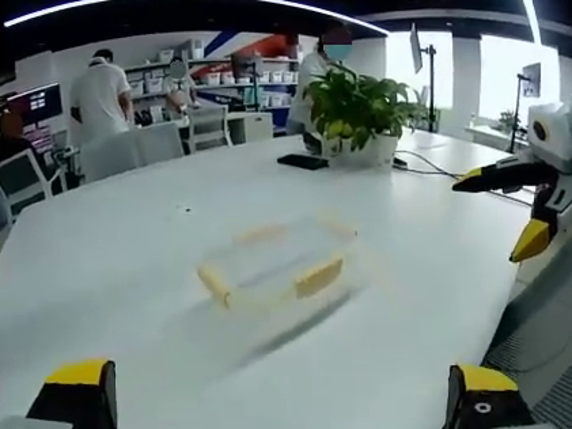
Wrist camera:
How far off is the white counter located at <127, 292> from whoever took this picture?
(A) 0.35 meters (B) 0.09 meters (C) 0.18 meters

A

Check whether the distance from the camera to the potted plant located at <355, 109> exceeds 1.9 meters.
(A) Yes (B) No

B

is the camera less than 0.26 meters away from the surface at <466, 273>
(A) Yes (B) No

B

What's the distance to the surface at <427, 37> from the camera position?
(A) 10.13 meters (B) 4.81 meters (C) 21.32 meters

B

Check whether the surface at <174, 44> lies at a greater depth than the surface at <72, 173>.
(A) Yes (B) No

A

